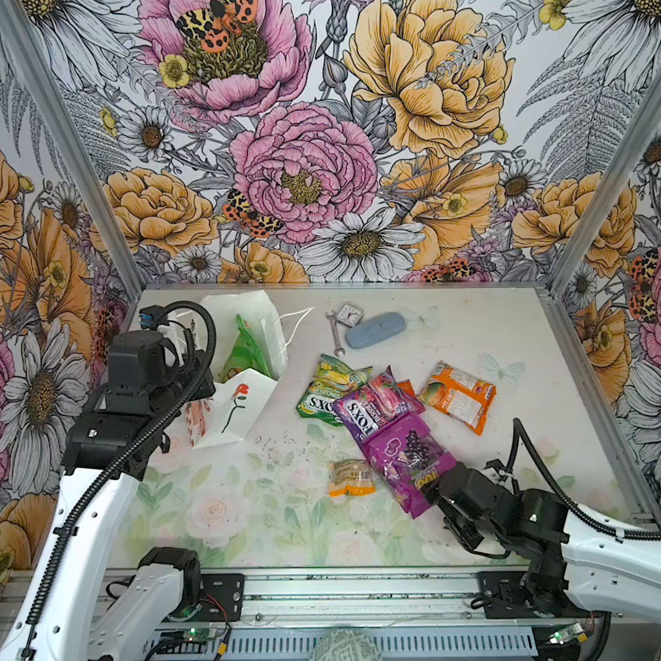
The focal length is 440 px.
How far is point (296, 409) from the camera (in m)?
0.979
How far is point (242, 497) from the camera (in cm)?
86.3
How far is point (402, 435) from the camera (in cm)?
87.6
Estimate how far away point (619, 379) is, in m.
1.023
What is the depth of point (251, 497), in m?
0.863
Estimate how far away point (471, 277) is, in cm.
127.2
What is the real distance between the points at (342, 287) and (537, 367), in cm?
55.1
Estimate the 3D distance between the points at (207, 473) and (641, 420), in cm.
93.2
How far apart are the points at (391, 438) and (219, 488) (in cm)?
35.6
